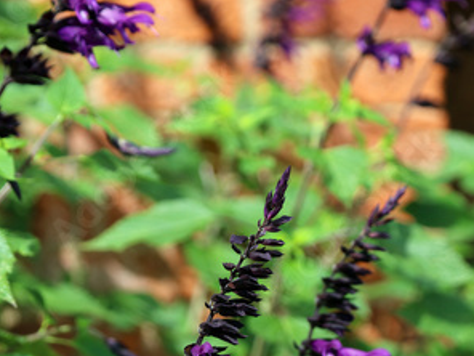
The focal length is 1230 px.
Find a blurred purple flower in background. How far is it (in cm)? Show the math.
Position in the image: (383, 48)
Edges: (357, 39), (410, 56)
Span in pixels = sqrt((410 - 357)^2 + (56 - 39)^2) = 56 px
Real span: about 3.6 cm
Distance = focal length * real span / span in pixels = 1230 * 3.6 / 56 = 79.1 cm
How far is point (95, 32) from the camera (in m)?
0.634
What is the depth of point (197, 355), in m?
0.560
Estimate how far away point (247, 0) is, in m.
1.099
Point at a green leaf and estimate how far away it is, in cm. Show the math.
Position in the image: (154, 226)
Edges: (84, 247), (210, 210)
Span in pixels = sqrt((210 - 84)^2 + (247 - 210)^2) = 131 px
Real span: about 9.4 cm
Distance = focal length * real span / span in pixels = 1230 * 9.4 / 131 = 88.3 cm
